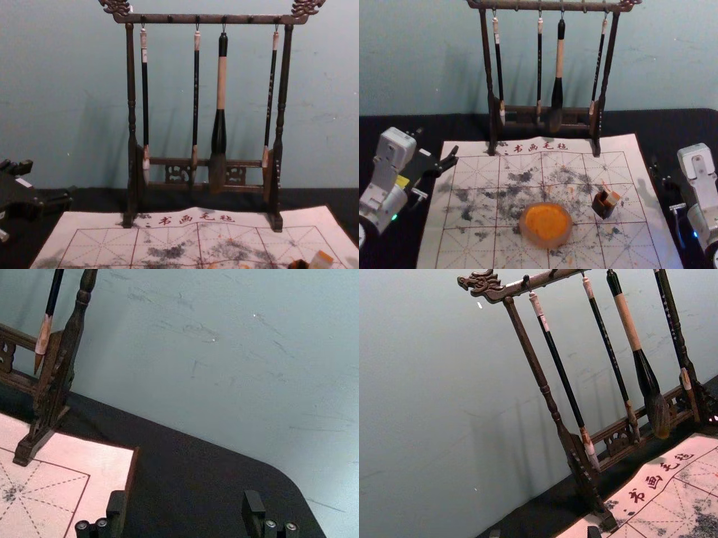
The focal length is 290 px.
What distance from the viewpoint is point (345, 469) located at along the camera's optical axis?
488 millimetres

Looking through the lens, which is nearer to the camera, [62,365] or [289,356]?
[62,365]

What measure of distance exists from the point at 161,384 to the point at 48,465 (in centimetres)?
19.8

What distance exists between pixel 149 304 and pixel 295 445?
1.040 ft

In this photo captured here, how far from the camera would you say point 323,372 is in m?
0.422

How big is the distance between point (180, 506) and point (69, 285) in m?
0.309

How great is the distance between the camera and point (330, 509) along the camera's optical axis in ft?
1.717

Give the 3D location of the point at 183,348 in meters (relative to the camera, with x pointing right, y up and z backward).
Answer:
(0.006, 0.077, -0.403)

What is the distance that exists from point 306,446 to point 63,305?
0.425 metres

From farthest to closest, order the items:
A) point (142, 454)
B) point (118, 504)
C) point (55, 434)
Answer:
1. point (142, 454)
2. point (55, 434)
3. point (118, 504)

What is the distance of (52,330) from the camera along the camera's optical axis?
0.392 metres

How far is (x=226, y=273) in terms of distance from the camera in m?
0.368

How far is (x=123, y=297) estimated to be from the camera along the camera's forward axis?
1.234ft

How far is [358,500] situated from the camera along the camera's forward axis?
0.513 metres

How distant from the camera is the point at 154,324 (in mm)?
391

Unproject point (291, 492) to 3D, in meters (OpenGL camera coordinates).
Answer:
(0.168, -0.134, -0.429)

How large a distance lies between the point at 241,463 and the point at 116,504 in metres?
0.322

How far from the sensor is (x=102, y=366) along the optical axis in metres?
0.410

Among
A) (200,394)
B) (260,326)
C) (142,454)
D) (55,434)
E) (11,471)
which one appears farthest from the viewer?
(200,394)

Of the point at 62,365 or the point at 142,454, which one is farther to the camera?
the point at 142,454

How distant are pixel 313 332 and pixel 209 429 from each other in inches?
7.99

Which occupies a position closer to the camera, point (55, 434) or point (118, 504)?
point (118, 504)

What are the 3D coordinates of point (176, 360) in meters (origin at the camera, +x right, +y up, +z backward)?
(-0.004, 0.062, -0.409)
